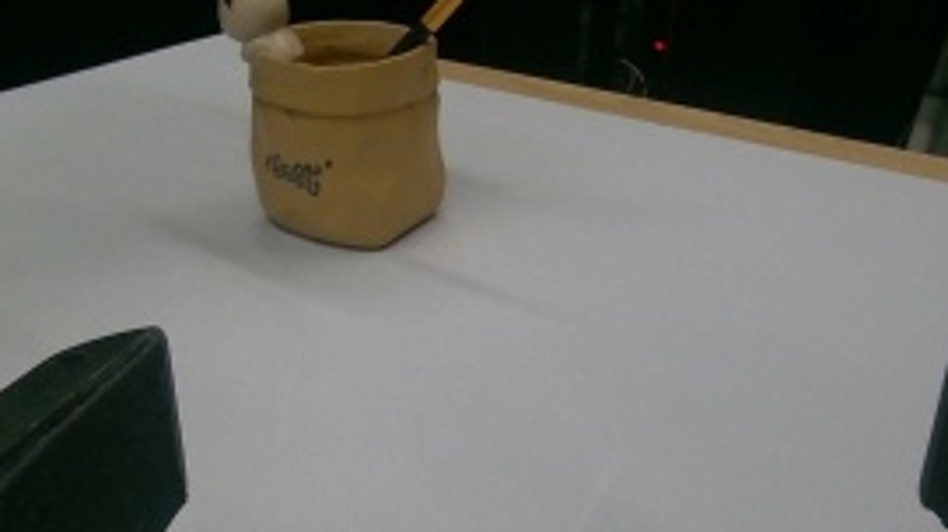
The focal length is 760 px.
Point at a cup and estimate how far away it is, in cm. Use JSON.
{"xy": [344, 134], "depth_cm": 29.3}
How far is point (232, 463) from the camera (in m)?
0.218
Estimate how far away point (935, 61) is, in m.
1.410
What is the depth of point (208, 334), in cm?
27.3
